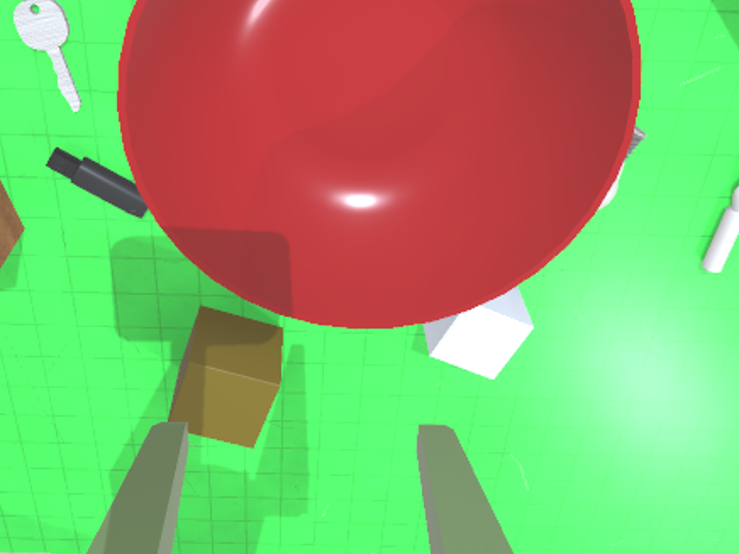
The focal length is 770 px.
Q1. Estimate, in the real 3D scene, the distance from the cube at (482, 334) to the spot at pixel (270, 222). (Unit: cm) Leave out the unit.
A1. 10.8

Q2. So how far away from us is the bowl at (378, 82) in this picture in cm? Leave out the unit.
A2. 31.2

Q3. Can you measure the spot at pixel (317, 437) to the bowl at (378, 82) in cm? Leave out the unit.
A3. 20.8

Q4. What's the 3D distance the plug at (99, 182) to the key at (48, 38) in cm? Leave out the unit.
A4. 6.3

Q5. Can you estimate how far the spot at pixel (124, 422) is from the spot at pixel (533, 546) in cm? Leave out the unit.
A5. 26.0

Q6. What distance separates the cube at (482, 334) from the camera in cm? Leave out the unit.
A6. 35.2

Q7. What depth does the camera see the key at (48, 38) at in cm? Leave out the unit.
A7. 29.3

